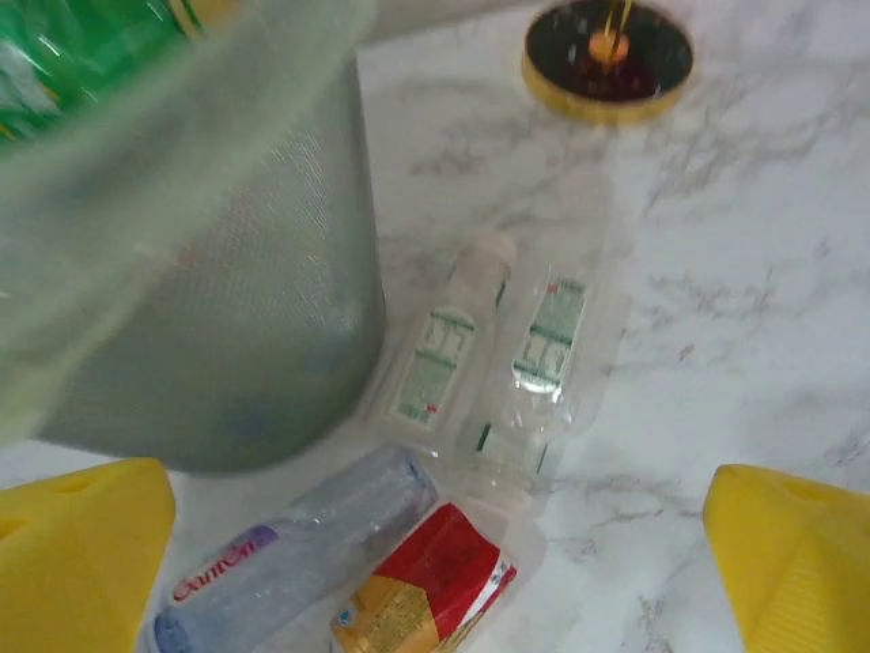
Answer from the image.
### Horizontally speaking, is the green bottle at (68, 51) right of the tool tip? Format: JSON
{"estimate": false}

